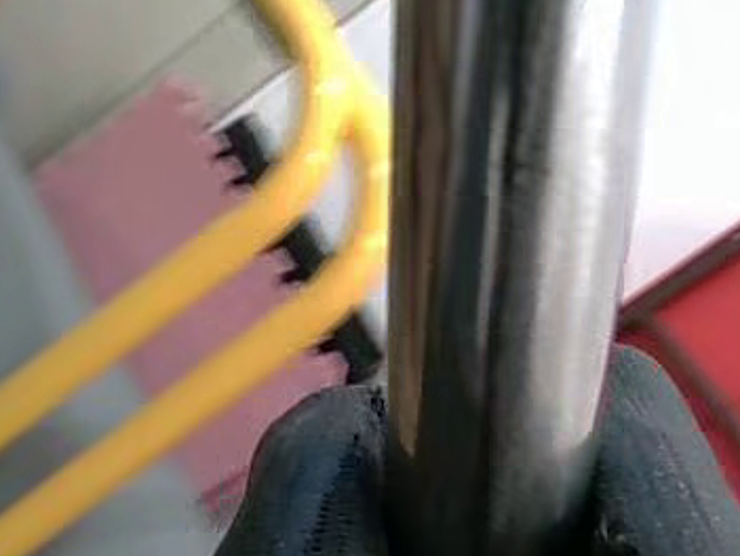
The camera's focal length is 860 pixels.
point (526, 426) camera range: 0.062m
point (625, 184) camera range: 0.062m
point (722, 386) camera range: 0.762m
point (144, 418) camera range: 0.610m
point (159, 411) camera range: 0.608m
point (273, 445) camera range: 0.074m
viewer distance to point (3, 506): 0.676m
